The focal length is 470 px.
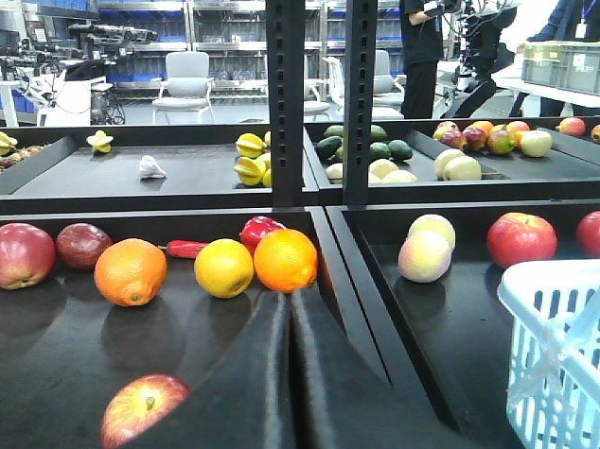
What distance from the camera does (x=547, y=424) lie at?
38.0cm

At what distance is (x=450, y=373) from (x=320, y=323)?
1.598 ft

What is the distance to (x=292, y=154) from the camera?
0.814 metres

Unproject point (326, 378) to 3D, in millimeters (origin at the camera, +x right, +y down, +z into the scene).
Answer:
(4, 25, 78)

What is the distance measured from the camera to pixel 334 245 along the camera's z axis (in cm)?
69.0

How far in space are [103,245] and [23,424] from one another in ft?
1.072

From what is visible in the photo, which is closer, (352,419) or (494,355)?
(352,419)

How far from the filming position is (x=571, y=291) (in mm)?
449

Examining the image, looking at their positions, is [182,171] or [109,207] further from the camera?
[182,171]

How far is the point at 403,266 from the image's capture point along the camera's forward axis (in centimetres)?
70.4

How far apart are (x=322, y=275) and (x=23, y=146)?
4.312 feet

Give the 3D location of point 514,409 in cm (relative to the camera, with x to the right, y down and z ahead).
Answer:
(19.3, 16.7, 43.7)

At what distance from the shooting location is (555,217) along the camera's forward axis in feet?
2.791

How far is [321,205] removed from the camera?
926 millimetres

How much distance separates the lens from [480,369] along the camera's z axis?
540 millimetres

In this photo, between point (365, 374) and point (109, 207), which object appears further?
point (109, 207)

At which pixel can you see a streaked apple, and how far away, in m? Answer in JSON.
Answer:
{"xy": [143, 410], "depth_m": 0.386}

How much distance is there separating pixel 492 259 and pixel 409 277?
18.1cm
